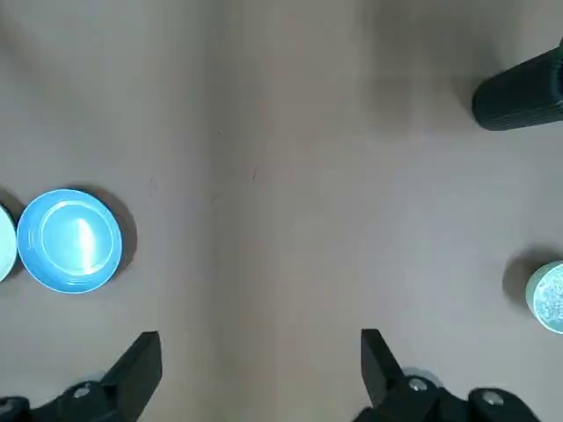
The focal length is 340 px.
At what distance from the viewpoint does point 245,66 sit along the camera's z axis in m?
0.606

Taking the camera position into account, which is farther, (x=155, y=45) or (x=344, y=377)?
(x=344, y=377)

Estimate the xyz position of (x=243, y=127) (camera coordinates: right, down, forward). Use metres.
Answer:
(-0.072, -0.156, 0.619)

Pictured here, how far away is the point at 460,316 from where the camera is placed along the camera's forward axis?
65.4 centimetres

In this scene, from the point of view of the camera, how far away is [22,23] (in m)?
0.605

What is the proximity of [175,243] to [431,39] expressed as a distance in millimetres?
593

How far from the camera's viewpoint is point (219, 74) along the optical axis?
609mm

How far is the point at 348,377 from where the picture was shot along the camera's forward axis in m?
0.678

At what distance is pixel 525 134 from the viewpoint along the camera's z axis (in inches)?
23.88

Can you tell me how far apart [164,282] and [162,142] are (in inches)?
10.53

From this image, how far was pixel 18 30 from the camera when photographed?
607 millimetres

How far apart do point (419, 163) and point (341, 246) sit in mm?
207

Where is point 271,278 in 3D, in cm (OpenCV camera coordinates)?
(-2.2, 12.6, 65.5)

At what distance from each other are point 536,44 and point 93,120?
0.799 metres

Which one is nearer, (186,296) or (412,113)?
(412,113)

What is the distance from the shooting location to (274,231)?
642 mm

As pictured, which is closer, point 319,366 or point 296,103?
point 296,103
